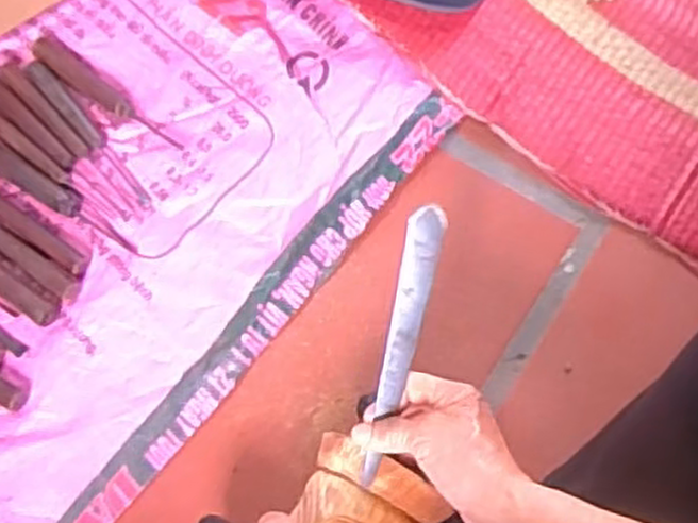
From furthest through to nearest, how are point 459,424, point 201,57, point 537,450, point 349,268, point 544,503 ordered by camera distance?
1. point 201,57
2. point 349,268
3. point 537,450
4. point 459,424
5. point 544,503

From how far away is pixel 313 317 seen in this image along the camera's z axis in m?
0.727

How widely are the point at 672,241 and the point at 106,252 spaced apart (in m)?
0.489

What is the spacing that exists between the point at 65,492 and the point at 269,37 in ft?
1.441

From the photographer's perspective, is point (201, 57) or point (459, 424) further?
point (201, 57)

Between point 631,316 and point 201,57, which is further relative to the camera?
point 201,57

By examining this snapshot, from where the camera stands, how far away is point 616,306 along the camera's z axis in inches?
27.89

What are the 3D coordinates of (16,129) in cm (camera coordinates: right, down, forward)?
(-29.6, -11.6, 79.8)

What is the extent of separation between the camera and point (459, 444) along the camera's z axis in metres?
0.505

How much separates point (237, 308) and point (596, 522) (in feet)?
1.223

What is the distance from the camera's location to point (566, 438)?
66.7 cm

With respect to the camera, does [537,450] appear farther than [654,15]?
No

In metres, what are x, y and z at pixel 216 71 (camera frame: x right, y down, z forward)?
(-0.119, -0.171, 0.806)

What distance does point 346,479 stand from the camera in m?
0.579

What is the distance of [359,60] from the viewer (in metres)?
0.799

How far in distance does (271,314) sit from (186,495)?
16.4cm

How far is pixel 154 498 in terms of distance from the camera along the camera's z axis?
2.254 feet

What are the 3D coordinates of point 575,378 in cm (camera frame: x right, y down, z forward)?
(18.8, 9.8, 68.9)

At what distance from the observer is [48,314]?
2.433 feet

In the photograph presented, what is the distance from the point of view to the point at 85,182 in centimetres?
78.1

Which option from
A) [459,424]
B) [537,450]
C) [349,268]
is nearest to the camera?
[459,424]

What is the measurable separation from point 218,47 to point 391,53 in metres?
0.159

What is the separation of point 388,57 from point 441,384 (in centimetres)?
36.6
